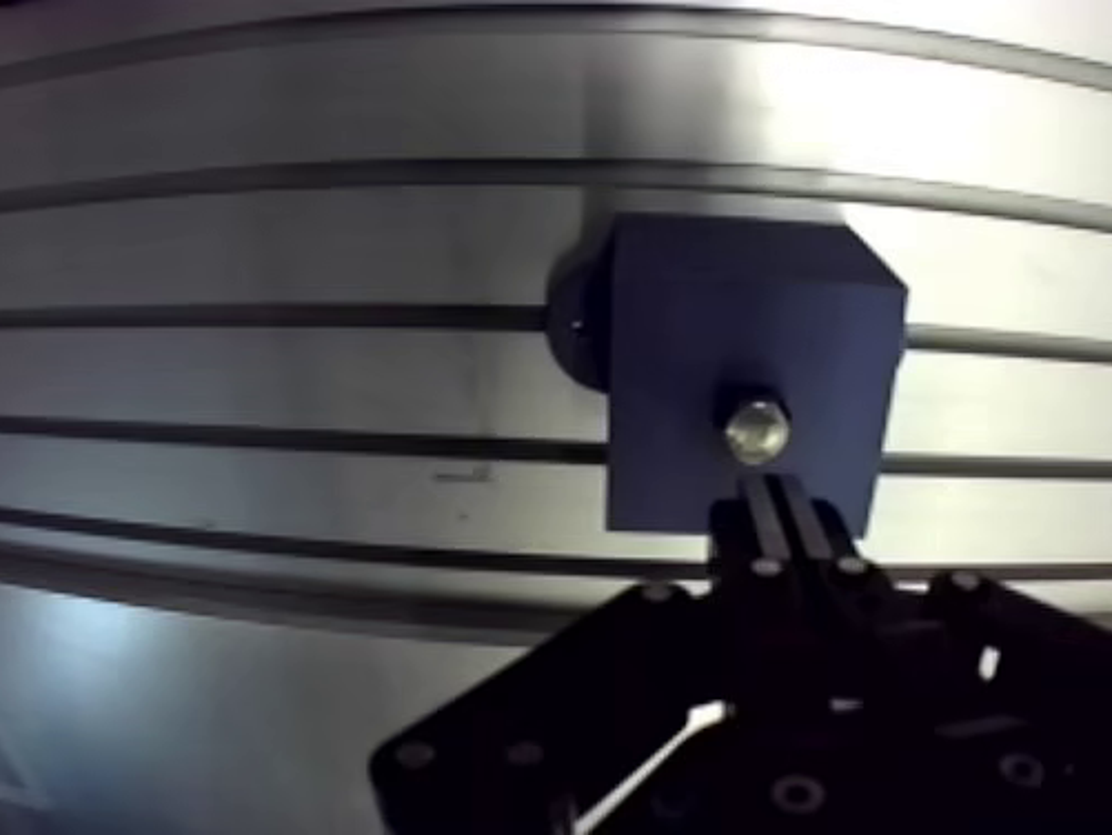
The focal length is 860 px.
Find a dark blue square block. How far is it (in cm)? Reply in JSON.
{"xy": [755, 303], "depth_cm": 20.5}
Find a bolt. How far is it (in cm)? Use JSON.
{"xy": [755, 429], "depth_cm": 21.1}
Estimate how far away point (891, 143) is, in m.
0.25
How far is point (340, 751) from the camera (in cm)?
36.6
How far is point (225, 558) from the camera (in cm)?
33.5
